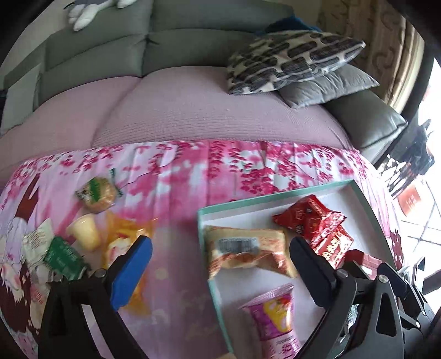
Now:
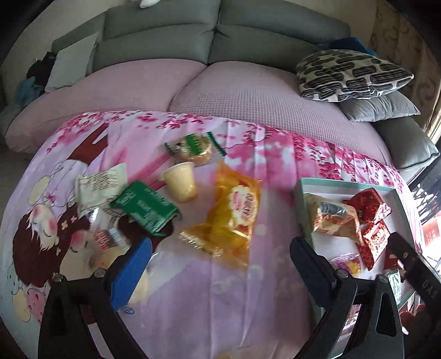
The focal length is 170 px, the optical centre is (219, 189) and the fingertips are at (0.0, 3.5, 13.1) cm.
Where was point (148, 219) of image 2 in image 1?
[64, 275]
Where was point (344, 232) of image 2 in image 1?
[265, 266]
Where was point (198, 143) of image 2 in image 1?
[98, 187]
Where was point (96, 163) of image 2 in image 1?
[32, 220]
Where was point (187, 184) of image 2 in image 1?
[89, 236]
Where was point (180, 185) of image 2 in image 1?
[83, 238]
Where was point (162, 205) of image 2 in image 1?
[71, 260]
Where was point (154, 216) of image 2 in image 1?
[68, 271]
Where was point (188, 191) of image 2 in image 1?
[91, 242]
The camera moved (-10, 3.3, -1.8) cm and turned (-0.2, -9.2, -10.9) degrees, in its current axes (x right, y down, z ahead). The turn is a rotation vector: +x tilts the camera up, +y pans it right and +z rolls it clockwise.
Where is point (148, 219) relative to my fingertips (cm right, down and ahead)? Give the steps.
Match in image 1: (64, 275)
Lens distortion: too large to triangulate
Depth by eye ≈ 15.8 cm
Right of the camera ≈ -7.2 cm
Down from the camera ≈ 3.0 cm
Offset = (right, down, depth) - fingertips = (-7.2, 3.0, 15.8) - (0.0, 3.5, 13.1) = (-7.2, -0.5, 2.7) cm
If I closed now, would that point be between the fingertips? no
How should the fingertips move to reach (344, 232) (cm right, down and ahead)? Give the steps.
Match in image 1: (265, 266)
Lens distortion: too large to triangulate
Depth by eye ≈ 16.4 cm
Right of the camera ≈ 15.5 cm
Down from the camera ≈ 5.3 cm
Offset = (right, down, depth) - fingertips = (15.5, 5.3, 16.4) - (0.0, 3.5, 13.1) = (15.5, 1.8, 3.3) cm
If I closed now, would that point be between the fingertips? no
